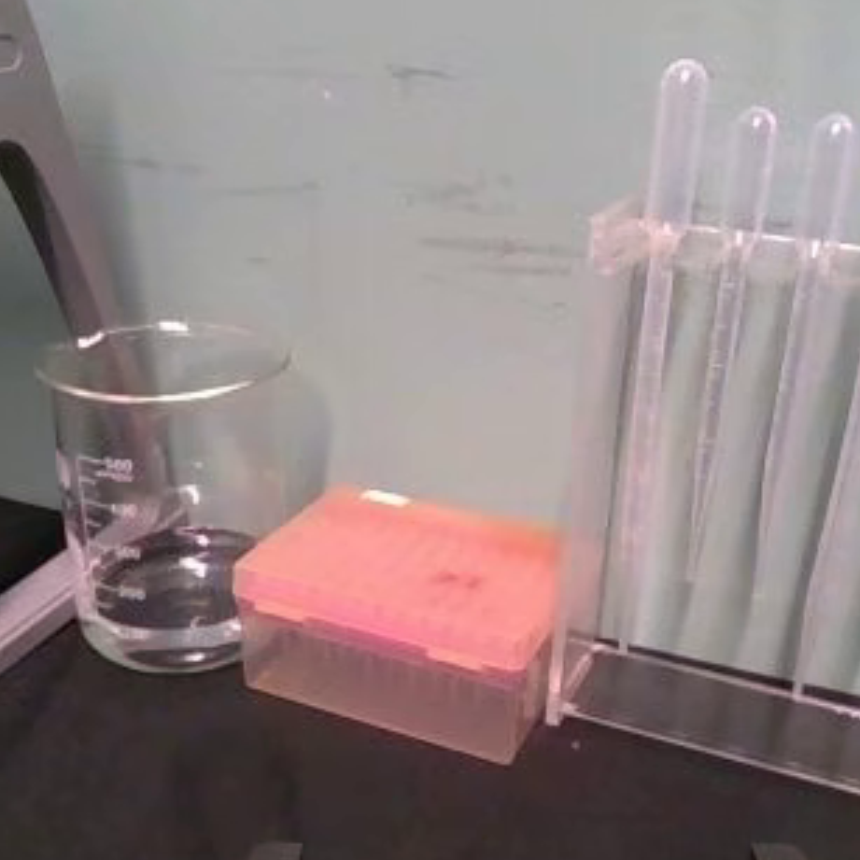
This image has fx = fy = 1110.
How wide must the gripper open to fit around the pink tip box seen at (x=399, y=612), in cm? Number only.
11.7

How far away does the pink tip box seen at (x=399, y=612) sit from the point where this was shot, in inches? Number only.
15.2

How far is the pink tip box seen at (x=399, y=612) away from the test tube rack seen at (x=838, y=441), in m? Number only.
0.169

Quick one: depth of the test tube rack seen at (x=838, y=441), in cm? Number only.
39.6

